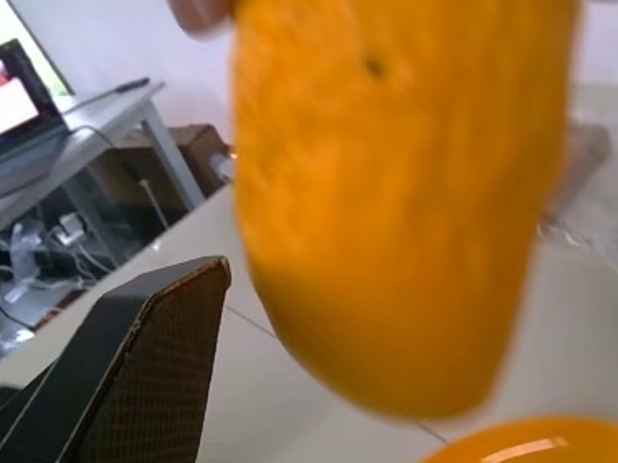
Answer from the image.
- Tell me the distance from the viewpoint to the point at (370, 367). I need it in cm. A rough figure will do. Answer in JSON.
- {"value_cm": 8}
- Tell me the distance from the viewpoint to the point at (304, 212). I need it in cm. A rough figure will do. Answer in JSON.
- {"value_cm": 8}
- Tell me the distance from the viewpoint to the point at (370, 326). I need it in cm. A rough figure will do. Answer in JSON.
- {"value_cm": 8}
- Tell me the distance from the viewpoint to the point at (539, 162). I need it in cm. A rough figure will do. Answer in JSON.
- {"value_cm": 8}
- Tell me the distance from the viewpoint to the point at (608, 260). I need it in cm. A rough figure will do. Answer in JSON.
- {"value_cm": 45}
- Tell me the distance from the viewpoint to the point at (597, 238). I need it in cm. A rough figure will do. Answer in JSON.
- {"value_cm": 47}
